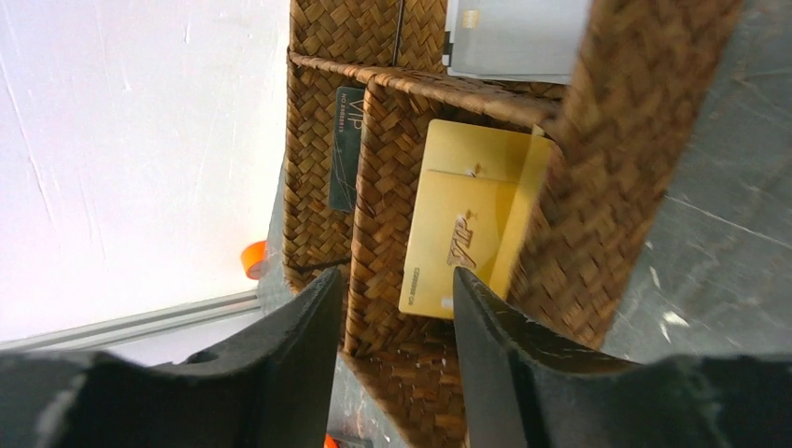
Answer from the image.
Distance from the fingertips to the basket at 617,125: 3.4 inches.
